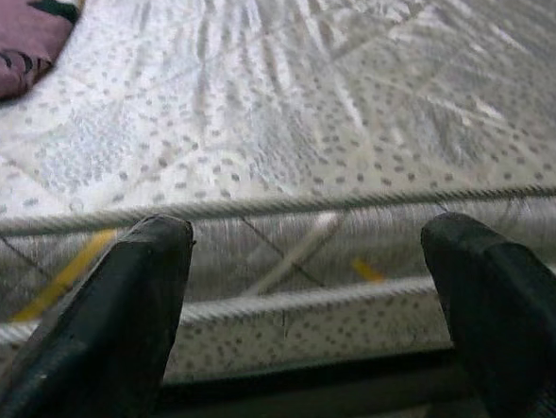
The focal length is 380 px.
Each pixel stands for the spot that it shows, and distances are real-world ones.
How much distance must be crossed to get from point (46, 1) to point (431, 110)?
0.43 m

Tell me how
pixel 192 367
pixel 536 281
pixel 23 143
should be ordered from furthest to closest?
pixel 192 367
pixel 23 143
pixel 536 281

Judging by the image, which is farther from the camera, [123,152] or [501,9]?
[501,9]

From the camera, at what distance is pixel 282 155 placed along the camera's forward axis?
30.5 centimetres

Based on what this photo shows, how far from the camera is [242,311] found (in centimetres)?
28.5

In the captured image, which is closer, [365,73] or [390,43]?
[365,73]

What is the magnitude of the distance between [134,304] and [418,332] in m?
0.35

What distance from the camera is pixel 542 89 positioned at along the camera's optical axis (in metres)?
0.41

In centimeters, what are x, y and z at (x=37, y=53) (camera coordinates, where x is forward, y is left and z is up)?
(35.6, 22.2, 14.3)

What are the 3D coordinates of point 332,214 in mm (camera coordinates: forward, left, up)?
(270, -38, -3)

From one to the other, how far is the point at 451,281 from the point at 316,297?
0.21 metres

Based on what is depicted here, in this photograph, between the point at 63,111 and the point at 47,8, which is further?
the point at 47,8

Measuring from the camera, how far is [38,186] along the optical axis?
0.26m

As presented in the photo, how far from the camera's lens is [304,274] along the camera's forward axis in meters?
0.28

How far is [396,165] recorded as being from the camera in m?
0.31

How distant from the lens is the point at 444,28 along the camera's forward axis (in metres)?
0.52

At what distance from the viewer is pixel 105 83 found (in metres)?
0.36

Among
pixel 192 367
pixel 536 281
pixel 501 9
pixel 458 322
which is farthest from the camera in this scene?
pixel 501 9

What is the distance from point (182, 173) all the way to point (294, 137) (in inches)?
3.85

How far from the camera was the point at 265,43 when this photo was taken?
44.5cm

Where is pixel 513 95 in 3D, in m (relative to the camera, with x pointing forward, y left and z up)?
(0.398, -0.248, 0.119)

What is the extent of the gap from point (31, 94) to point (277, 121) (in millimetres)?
215

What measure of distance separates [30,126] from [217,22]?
266 millimetres
